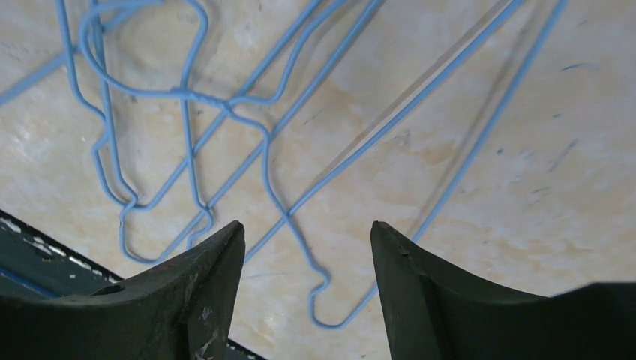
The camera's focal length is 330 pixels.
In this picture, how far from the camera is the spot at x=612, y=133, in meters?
Roughly 0.193 m from the viewpoint.
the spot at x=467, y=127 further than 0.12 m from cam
Yes
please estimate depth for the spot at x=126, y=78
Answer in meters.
It's roughly 0.194 m from the lens.
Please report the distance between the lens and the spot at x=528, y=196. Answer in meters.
0.220 m from the camera.
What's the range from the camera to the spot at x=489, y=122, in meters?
The spot at x=489, y=122 sits about 0.194 m away.
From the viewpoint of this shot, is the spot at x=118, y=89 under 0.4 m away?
Yes
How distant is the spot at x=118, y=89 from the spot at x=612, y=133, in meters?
Straight line: 0.302 m.
